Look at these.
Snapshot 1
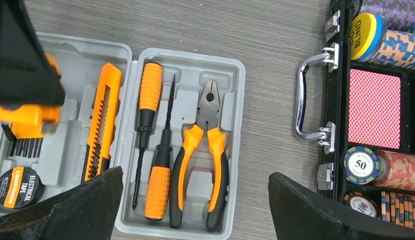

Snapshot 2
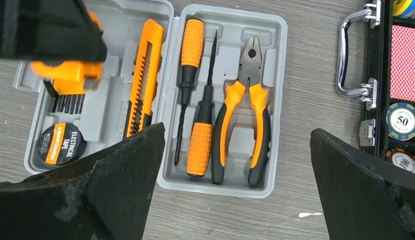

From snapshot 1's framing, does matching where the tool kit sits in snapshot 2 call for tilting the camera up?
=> No
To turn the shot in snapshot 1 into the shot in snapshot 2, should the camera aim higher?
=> No
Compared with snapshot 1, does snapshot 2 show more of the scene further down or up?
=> Down
